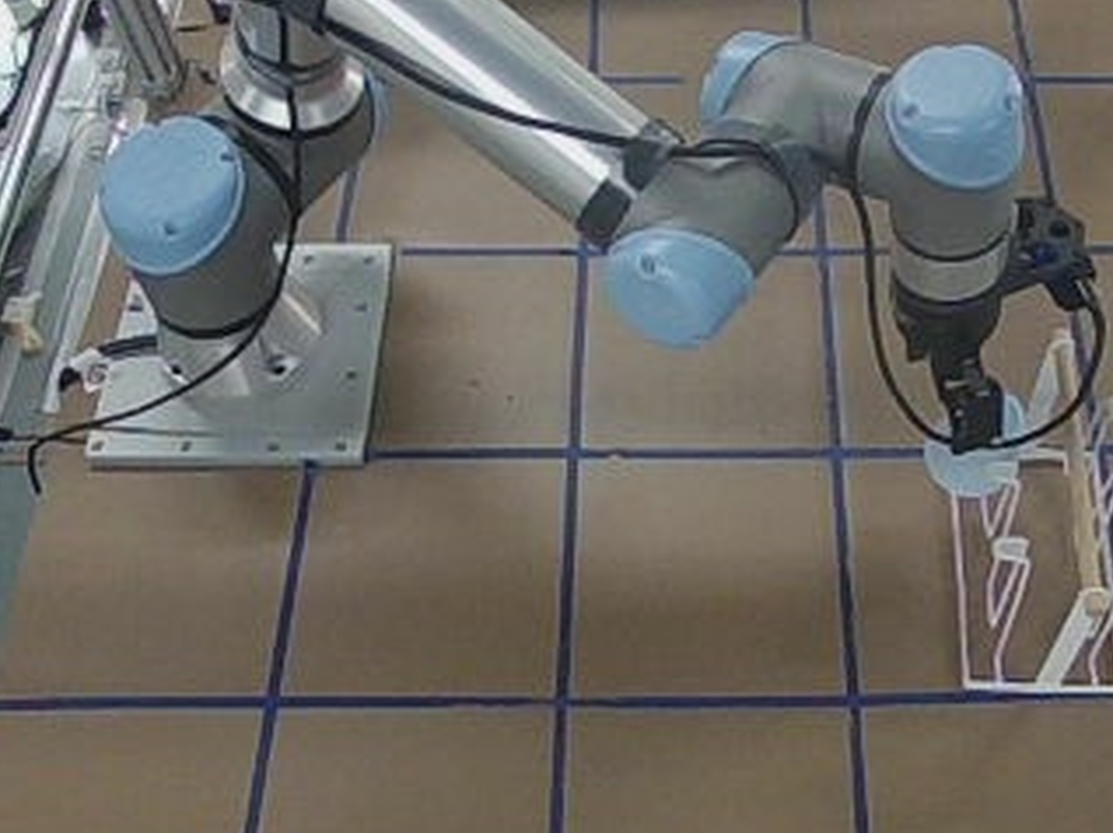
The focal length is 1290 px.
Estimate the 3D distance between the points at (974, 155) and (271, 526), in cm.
71.0
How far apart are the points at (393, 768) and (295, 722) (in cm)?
9.3
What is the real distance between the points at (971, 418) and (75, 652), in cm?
75.7
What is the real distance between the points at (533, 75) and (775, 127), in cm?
14.0
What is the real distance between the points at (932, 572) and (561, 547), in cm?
32.3
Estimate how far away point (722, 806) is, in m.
1.016
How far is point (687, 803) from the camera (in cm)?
101.8
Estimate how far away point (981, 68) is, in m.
0.723
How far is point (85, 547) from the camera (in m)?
1.125
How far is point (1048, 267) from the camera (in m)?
0.853
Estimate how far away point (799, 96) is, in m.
0.757
